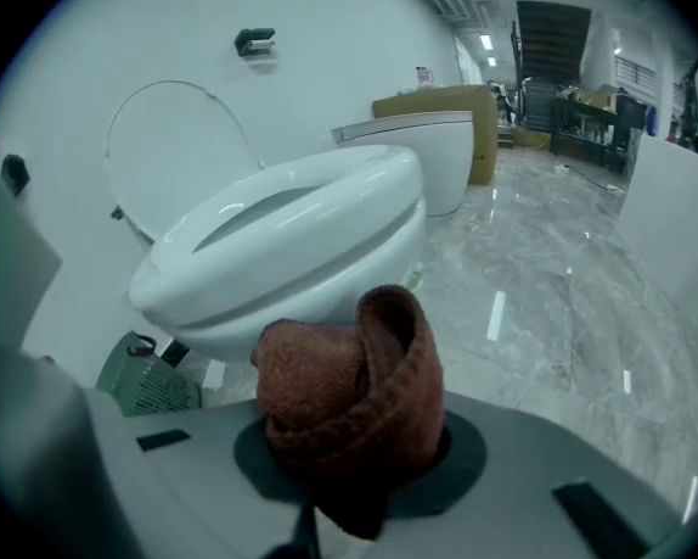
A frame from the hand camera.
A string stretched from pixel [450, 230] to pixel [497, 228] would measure 23 centimeters.
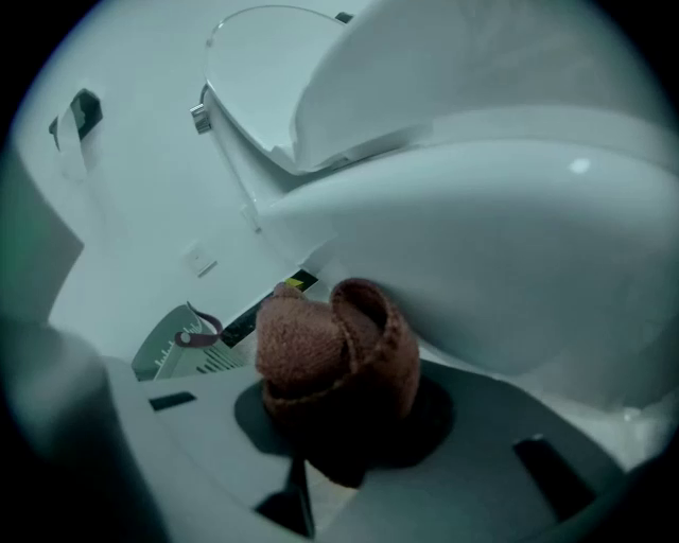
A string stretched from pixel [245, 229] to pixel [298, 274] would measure 27 centimeters.
